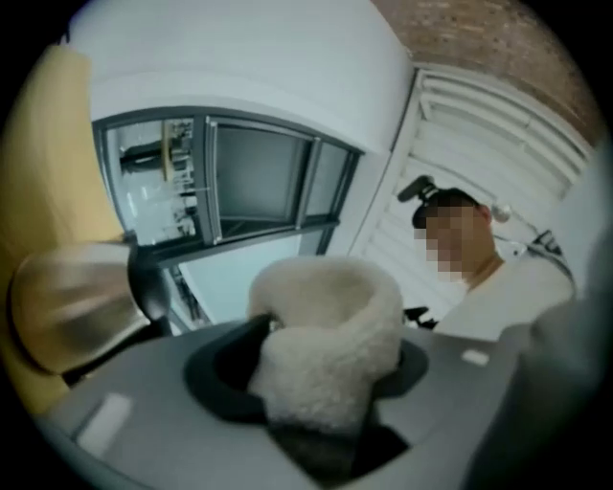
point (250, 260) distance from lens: 136.8 centimeters
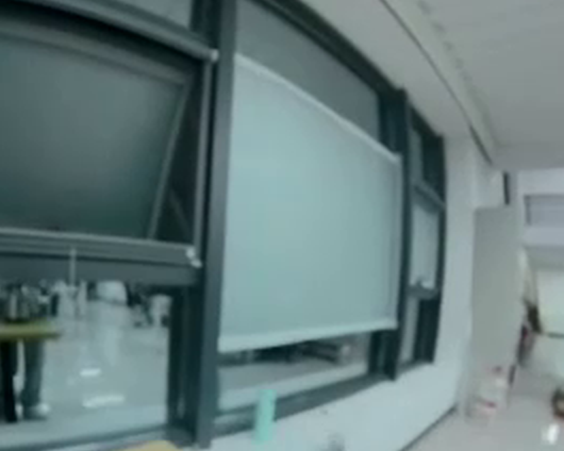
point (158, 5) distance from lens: 127.3 centimeters
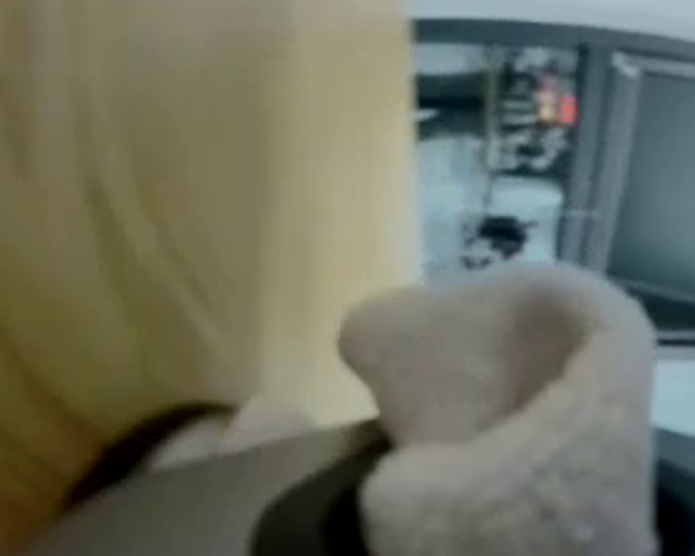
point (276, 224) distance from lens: 23.9 centimeters
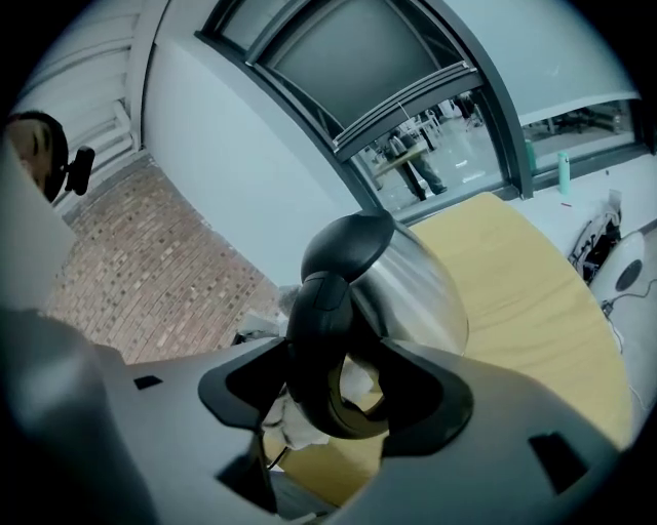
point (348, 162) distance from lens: 87.4 centimeters
